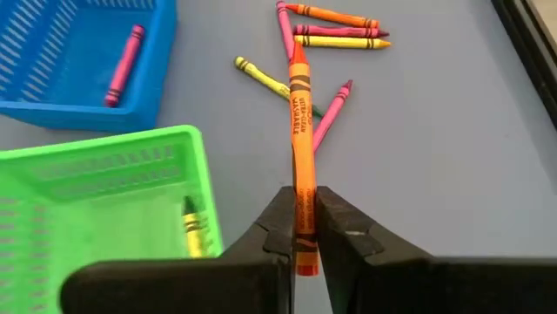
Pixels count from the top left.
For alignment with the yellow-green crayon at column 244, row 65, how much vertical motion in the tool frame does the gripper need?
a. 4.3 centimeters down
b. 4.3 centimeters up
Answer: b
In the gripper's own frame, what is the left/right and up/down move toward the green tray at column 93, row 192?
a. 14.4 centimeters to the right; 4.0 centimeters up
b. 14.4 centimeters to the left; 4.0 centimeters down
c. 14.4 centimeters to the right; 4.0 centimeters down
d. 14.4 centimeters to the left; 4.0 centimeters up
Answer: b
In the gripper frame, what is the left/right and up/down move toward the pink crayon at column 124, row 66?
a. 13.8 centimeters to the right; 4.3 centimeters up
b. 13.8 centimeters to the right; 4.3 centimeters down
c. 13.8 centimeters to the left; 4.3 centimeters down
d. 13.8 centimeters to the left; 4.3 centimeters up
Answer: d
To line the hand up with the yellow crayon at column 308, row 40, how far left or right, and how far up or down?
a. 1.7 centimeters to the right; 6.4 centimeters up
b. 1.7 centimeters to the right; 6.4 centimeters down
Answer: a
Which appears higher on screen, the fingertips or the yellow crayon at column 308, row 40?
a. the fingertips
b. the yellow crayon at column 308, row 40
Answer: b
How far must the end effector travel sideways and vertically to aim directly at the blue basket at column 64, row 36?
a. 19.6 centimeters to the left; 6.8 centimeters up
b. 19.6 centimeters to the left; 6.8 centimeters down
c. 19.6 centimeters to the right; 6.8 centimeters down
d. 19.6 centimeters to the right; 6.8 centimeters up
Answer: a
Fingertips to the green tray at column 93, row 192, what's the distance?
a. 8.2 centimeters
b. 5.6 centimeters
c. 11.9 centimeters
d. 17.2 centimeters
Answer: d
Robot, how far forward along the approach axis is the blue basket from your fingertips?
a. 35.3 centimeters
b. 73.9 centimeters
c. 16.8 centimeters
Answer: c
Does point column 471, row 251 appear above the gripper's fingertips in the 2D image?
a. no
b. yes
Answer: a
